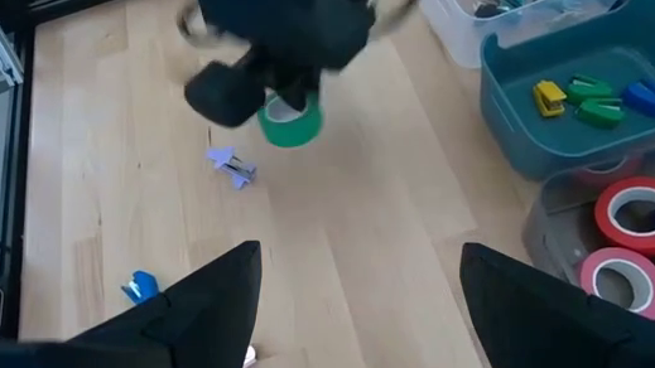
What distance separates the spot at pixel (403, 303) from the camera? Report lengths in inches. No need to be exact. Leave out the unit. 15
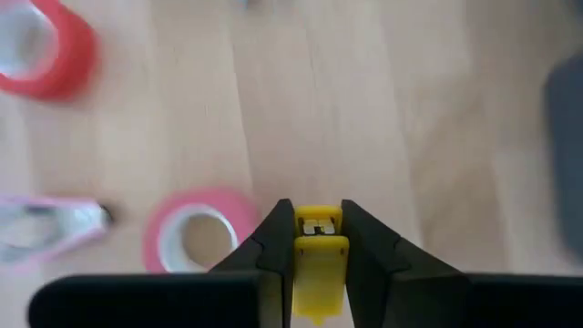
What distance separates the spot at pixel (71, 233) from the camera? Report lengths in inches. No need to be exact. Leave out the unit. 7
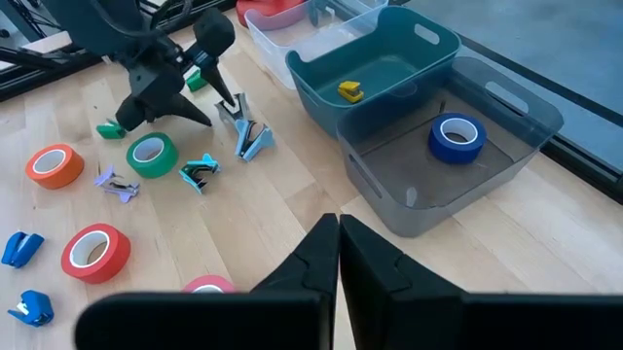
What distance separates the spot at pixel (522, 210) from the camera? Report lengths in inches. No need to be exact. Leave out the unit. 13
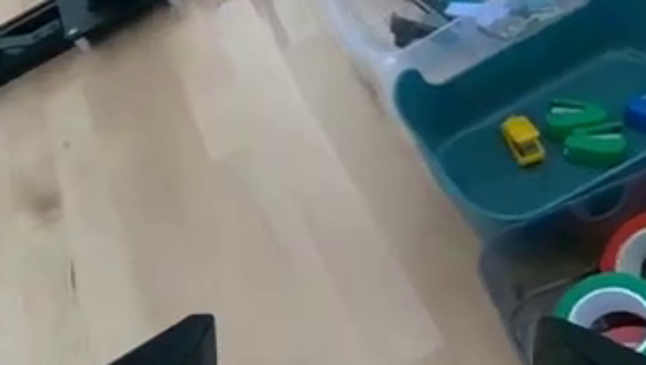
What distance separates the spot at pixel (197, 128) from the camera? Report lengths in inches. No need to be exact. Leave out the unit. 23
